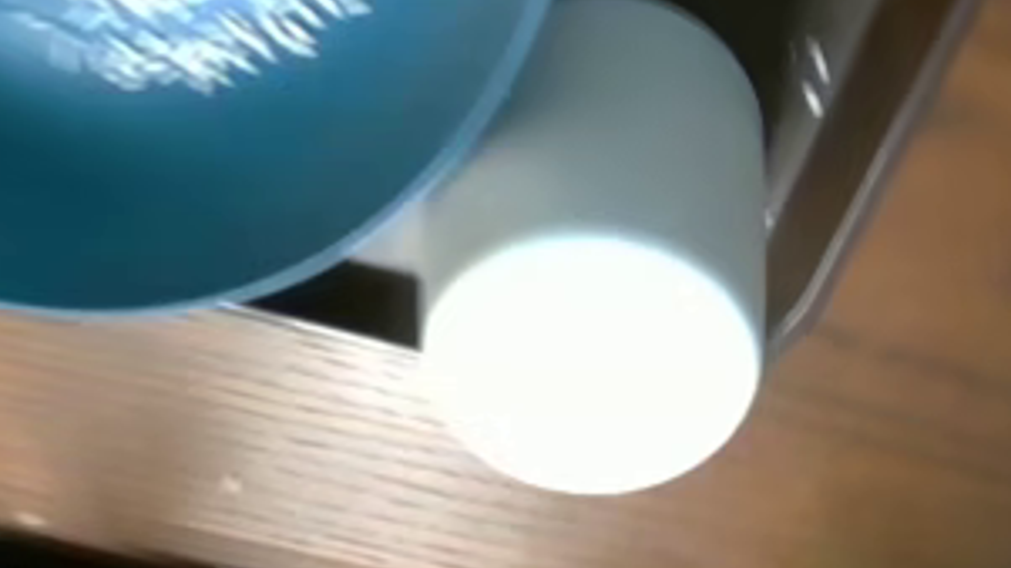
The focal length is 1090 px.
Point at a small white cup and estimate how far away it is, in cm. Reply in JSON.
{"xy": [596, 223], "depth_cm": 16.8}
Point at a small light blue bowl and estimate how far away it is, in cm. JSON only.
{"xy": [58, 193], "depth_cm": 23.3}
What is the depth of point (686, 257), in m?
0.170
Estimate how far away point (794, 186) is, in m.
0.246
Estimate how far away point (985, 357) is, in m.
0.274
